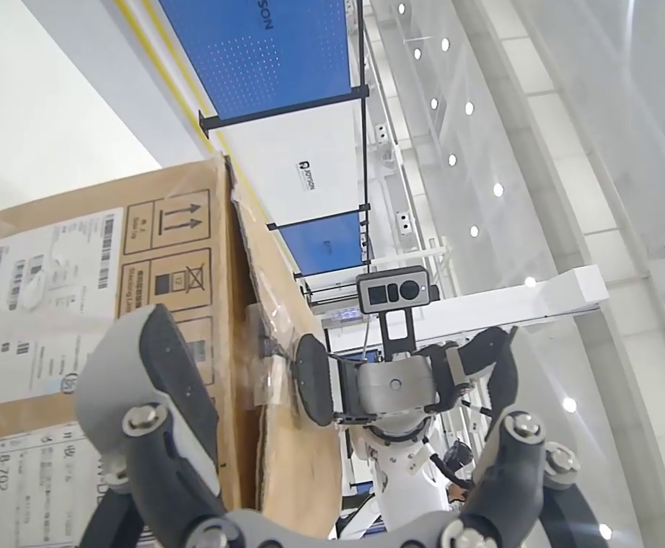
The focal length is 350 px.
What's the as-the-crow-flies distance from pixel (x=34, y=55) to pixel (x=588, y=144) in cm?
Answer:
892.7 cm
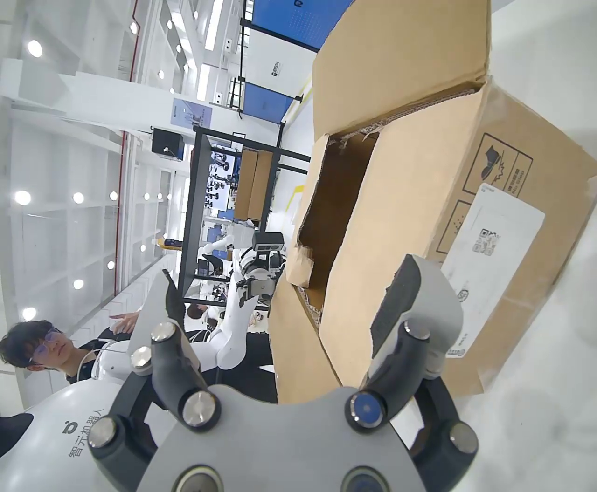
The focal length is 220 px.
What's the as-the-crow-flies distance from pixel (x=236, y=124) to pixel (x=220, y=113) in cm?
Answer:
27.5 cm
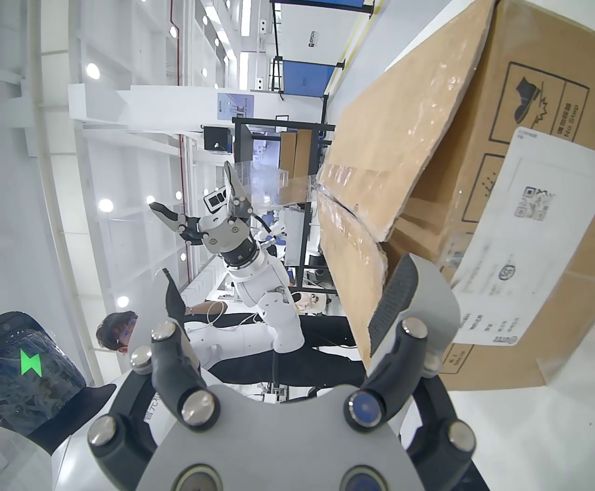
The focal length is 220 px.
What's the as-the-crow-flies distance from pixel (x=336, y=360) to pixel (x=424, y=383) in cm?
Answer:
96.2 cm
